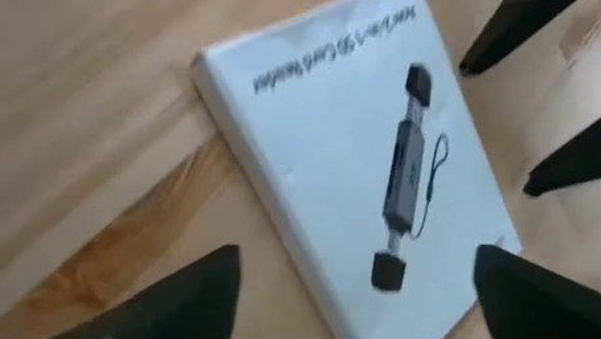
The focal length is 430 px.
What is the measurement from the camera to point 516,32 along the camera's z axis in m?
0.161

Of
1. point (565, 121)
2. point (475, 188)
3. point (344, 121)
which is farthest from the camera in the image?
point (565, 121)

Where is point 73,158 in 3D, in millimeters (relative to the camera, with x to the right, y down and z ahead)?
(-56, -3, 111)

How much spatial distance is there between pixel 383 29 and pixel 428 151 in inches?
1.71

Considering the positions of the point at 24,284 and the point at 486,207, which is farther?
the point at 486,207

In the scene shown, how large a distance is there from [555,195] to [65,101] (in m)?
0.219

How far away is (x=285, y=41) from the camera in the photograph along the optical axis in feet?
0.407

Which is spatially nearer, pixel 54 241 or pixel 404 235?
pixel 54 241

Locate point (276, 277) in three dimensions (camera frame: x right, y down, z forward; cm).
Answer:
(-0.7, 3.4, 13.4)

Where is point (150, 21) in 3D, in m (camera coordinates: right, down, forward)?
(-0.041, -0.040, 0.122)

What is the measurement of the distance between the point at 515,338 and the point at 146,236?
9.3 cm

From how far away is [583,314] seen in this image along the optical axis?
0.212 feet

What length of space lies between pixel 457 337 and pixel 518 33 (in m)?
0.124

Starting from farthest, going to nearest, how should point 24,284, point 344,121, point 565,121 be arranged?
point 565,121
point 344,121
point 24,284

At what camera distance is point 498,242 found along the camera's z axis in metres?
0.162

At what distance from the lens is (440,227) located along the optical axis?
14.8cm

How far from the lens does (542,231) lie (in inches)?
8.11

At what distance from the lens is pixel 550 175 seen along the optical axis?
173 millimetres

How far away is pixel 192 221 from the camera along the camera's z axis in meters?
0.123

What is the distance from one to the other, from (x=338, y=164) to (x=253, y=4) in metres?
0.057

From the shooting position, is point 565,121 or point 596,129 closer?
point 596,129

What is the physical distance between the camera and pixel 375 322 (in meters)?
0.132

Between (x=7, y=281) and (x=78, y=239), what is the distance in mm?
17
